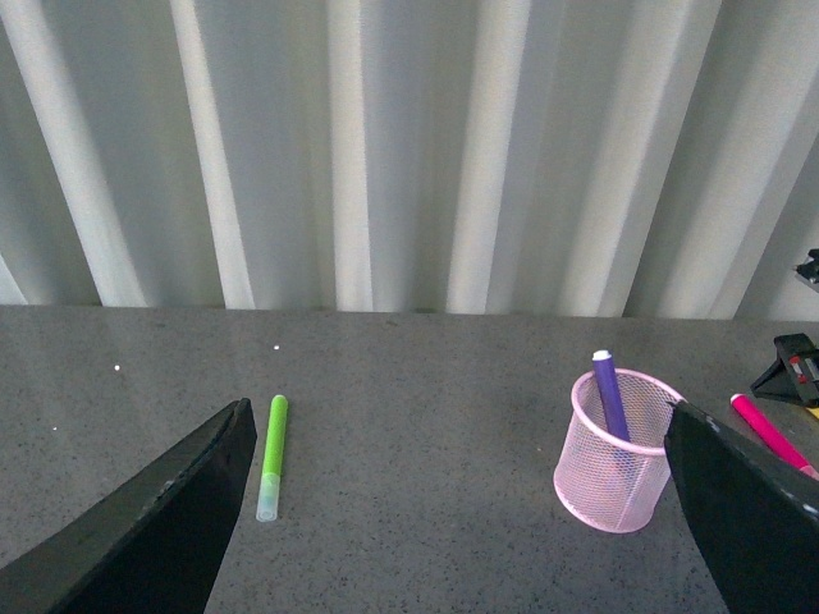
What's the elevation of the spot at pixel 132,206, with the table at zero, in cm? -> It's 13.4cm up.
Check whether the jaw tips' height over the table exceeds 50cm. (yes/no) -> no
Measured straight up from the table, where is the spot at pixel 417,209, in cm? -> Its height is 13.9cm.
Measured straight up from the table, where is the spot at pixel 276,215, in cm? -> It's 12.3cm up.
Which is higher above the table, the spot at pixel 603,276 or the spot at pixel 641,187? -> It's the spot at pixel 641,187.
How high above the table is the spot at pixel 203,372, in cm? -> It's 0.0cm up.
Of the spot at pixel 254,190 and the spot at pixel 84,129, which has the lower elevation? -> The spot at pixel 254,190 is lower.
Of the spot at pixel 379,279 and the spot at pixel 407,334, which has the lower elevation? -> The spot at pixel 407,334 is lower.
